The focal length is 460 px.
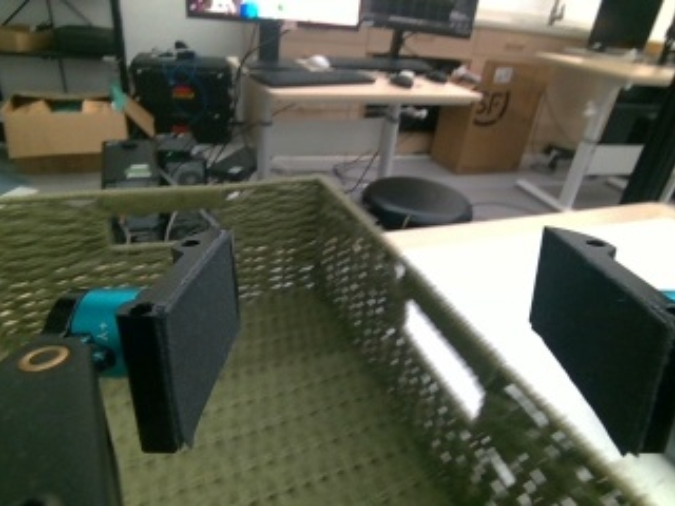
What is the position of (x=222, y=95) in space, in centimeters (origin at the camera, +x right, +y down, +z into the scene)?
(-66.1, -90.5, 264.4)

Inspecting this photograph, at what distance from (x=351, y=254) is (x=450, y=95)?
4.651 ft

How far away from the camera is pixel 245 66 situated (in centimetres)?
158.6

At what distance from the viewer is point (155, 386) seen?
0.07m

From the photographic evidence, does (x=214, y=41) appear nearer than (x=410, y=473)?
No

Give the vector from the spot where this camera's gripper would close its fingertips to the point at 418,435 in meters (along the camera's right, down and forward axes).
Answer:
(0.040, 0.109, 0.177)

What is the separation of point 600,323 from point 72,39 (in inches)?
116.88

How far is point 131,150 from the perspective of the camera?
1574 mm

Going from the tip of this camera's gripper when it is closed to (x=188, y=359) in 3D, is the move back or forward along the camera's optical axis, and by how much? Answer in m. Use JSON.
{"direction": "back", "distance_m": 0.033}

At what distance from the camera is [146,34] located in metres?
2.62

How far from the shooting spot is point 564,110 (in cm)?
295.0

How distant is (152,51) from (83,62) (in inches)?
14.61

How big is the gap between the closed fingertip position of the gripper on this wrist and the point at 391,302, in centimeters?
19.0

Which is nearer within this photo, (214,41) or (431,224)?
(431,224)

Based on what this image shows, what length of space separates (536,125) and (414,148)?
81.4cm

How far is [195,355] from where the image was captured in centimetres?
8.3

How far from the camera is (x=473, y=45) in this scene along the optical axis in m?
2.72

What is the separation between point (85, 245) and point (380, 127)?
1.99 m

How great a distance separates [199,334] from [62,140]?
94.59 inches

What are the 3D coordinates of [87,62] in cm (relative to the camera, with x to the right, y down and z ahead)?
(-137.3, -105.0, 252.4)

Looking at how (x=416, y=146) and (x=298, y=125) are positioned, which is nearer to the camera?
(x=298, y=125)

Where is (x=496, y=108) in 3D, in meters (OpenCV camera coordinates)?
(0.924, -0.838, 2.630)

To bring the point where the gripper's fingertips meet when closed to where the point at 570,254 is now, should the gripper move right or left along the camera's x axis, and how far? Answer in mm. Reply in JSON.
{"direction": "right", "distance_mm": 37}

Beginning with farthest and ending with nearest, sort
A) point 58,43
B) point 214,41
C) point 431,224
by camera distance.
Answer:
point 214,41 → point 58,43 → point 431,224

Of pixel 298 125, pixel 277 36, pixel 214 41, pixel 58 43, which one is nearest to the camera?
pixel 277 36

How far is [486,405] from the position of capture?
21.8 cm

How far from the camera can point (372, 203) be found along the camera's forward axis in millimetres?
1234
